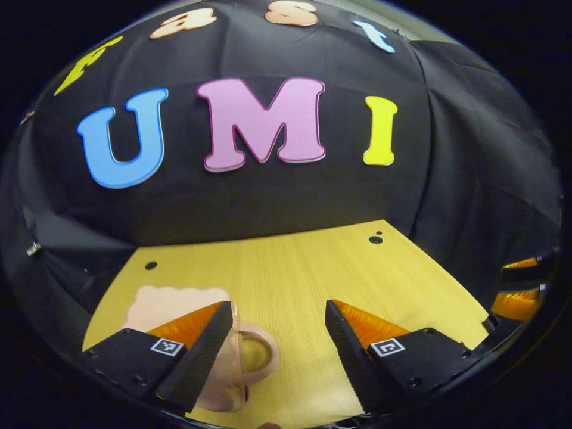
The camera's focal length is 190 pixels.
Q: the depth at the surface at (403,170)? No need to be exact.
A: 67 centimetres
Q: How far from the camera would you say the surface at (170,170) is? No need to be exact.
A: 48 centimetres
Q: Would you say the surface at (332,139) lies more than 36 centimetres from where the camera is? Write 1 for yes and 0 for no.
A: 1
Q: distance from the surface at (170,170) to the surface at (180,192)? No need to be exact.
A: 9 centimetres
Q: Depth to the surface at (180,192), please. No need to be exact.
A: 53 centimetres
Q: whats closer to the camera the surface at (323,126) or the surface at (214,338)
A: the surface at (214,338)
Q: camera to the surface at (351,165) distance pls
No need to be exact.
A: 61 centimetres
